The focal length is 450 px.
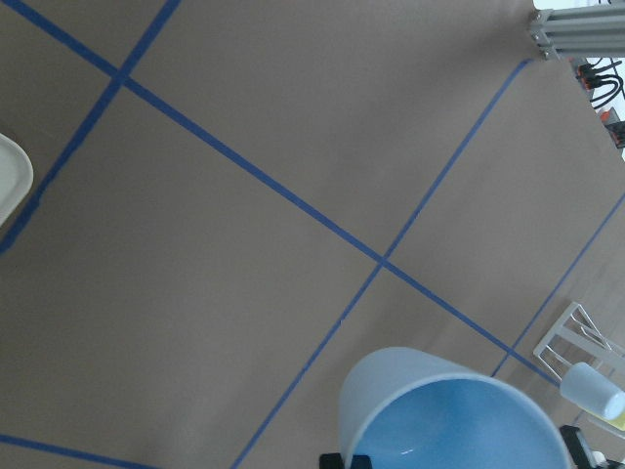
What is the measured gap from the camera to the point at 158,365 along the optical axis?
1.776 ft

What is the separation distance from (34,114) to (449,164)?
0.50m

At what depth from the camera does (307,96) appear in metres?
0.51

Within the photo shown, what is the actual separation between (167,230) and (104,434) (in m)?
0.26

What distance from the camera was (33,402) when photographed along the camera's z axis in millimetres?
489

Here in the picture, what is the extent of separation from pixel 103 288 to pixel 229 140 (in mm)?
208

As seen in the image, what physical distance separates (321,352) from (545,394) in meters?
0.60

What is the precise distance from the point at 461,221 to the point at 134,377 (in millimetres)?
496

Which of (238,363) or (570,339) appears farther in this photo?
(570,339)

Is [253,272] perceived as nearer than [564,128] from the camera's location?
Yes

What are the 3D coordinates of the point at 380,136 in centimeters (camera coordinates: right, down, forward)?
(8.5, -12.7, 57.1)

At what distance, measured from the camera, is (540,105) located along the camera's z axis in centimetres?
67.6

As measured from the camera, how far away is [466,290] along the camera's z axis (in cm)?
74.1

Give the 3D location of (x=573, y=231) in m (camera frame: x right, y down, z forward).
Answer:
(0.469, -0.011, 0.816)

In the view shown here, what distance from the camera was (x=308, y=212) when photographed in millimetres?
562

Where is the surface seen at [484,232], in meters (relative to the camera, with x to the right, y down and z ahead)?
(0.270, -0.008, 0.715)

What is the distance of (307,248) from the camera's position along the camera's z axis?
0.58m

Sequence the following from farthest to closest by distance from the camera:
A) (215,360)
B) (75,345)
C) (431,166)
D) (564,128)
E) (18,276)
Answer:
(564,128) > (431,166) > (215,360) > (75,345) > (18,276)

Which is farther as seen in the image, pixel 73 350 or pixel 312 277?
pixel 312 277

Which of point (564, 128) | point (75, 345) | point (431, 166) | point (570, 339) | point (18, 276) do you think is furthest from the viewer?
point (570, 339)

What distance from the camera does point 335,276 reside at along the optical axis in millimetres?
613

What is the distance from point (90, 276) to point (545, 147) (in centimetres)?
66.7

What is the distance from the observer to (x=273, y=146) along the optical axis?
51.4 centimetres
